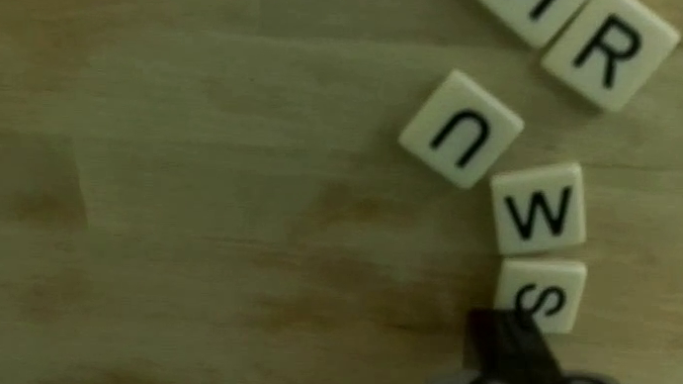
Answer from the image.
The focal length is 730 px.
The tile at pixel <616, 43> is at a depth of 14 cm.
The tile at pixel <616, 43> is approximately 2 cm in width.
